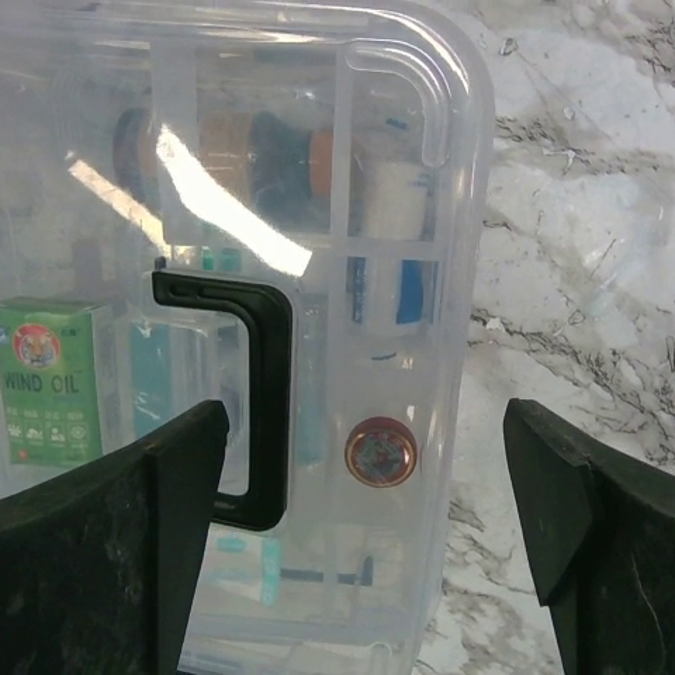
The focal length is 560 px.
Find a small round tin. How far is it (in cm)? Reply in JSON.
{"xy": [380, 453], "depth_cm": 19.9}
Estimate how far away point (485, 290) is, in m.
0.290
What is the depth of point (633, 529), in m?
0.075
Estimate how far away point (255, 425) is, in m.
0.158
